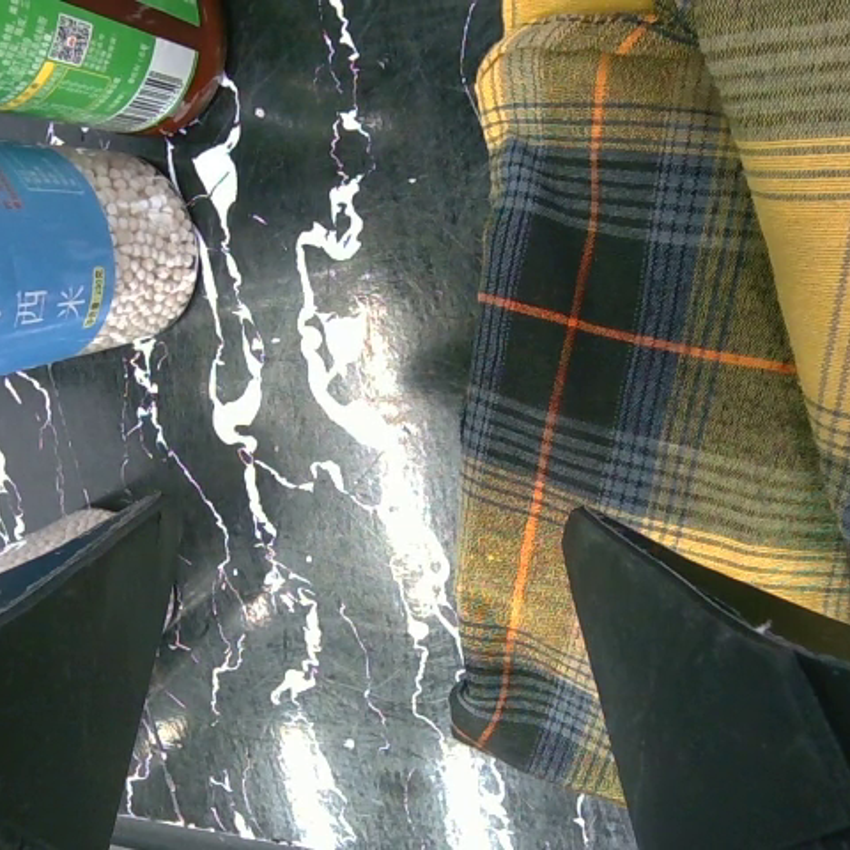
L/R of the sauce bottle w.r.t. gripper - left
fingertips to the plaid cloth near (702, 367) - 8cm
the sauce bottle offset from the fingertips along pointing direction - 9cm
